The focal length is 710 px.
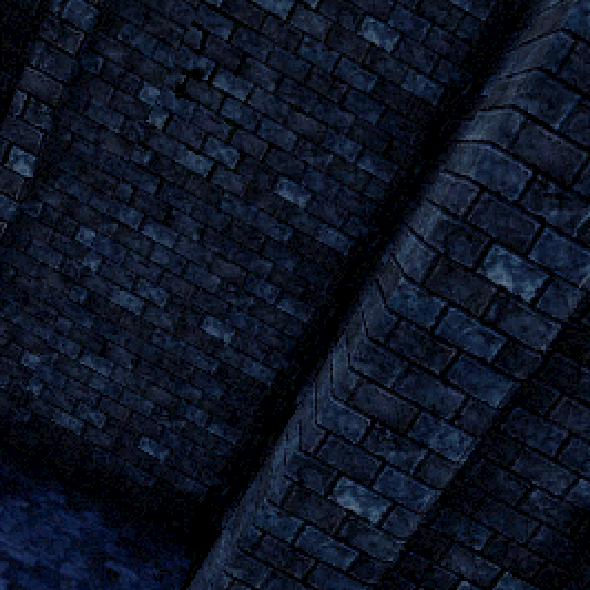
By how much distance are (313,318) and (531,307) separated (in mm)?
3599

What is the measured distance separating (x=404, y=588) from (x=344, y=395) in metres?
1.50

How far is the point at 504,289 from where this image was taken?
3.68 meters

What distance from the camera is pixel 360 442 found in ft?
12.8

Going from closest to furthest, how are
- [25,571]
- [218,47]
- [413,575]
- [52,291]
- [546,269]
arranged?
[546,269] < [413,575] < [25,571] < [218,47] < [52,291]

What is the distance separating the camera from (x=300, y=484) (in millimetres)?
3962

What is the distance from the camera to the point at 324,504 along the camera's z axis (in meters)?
3.98

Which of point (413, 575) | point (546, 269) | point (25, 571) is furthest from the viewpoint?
point (25, 571)

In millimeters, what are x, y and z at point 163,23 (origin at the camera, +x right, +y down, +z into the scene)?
(-1215, -2420, 6589)

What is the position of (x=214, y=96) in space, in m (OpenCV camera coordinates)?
(-0.77, -1.80, 6.71)

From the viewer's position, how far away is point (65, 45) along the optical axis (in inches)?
259

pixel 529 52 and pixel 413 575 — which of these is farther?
pixel 413 575

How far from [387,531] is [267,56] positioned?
4426mm

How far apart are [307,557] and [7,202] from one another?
4.75 metres

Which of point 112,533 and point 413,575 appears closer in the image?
point 413,575

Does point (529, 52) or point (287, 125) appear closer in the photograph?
point (529, 52)

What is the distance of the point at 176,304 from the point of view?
23.5 ft

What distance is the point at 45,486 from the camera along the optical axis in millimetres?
7293

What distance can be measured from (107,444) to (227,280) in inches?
90.1

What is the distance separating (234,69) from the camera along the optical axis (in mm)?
6655

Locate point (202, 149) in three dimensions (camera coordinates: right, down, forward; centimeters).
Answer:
(-89, -134, 682)

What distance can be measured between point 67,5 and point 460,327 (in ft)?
16.0

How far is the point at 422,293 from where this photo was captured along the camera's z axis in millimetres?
3701
